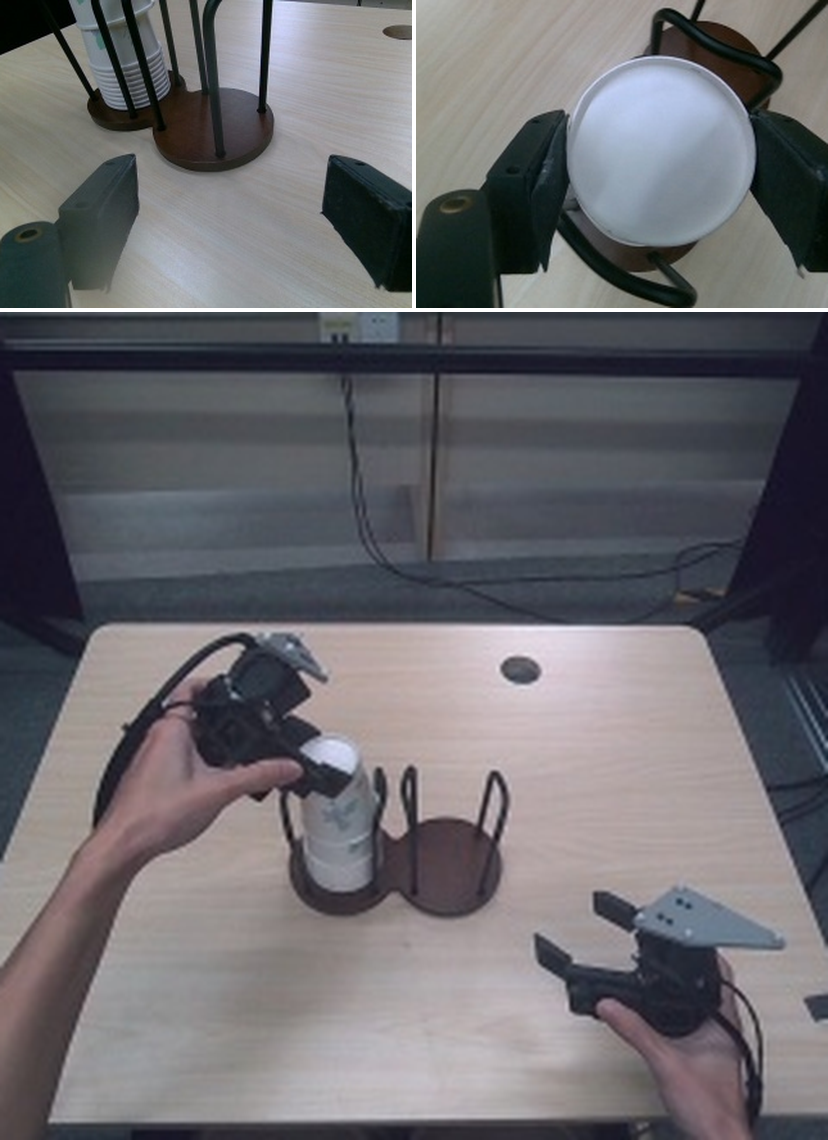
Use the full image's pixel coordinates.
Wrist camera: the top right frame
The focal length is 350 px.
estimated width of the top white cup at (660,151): 49 mm
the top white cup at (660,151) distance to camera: 92 mm
